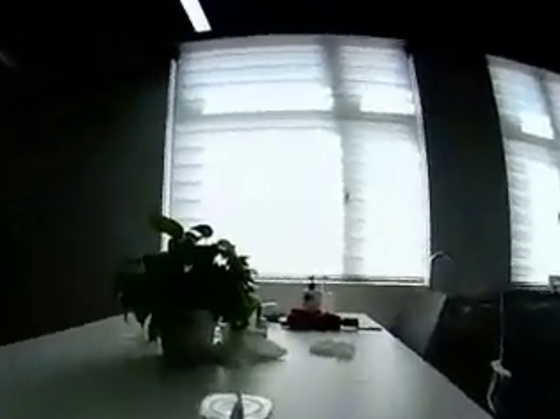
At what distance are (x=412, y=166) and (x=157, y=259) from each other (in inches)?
79.67

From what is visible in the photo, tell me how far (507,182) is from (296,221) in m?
1.554

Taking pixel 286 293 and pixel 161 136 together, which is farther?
pixel 161 136

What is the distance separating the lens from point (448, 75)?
97.72 inches

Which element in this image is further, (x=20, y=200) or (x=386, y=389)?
(x=20, y=200)

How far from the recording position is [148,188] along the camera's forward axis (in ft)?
7.961

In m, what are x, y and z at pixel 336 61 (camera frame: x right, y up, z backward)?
(0.427, 1.099, -2.598)

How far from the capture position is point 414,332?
3.675 feet

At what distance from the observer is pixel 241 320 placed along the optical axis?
3.002ft

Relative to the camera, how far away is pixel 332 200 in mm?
2431

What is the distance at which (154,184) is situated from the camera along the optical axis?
242.8 centimetres

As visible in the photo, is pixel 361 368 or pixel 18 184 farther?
pixel 18 184

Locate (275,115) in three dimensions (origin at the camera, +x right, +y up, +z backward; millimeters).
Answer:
(-19, 658, -2554)

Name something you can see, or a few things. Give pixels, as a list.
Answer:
- blinded windows (298, 161)

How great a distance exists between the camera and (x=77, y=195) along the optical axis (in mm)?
2450

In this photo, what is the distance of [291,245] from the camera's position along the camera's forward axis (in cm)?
240.4

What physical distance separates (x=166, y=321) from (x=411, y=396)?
554 millimetres

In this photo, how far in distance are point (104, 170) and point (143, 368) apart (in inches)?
81.05
